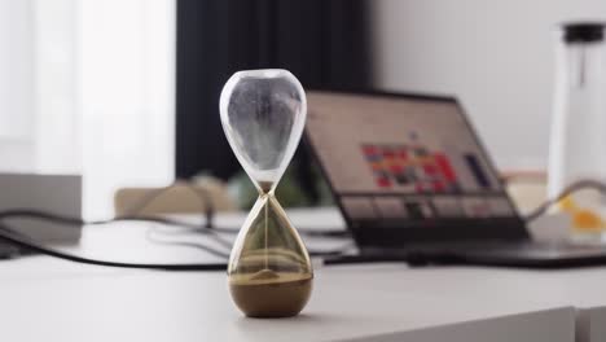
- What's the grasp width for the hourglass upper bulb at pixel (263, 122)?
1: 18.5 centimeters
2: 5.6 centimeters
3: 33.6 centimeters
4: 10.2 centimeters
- 2: 5.6 centimeters
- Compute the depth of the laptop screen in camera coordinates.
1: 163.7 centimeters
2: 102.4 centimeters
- 1: 163.7 centimeters
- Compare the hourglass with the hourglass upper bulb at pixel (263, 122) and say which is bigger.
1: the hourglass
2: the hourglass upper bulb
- 1: the hourglass
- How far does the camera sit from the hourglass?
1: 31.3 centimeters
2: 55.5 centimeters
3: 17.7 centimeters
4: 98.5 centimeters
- 4: 98.5 centimeters
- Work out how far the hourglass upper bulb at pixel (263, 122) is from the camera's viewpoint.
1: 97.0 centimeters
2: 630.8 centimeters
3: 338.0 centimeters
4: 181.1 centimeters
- 1: 97.0 centimeters
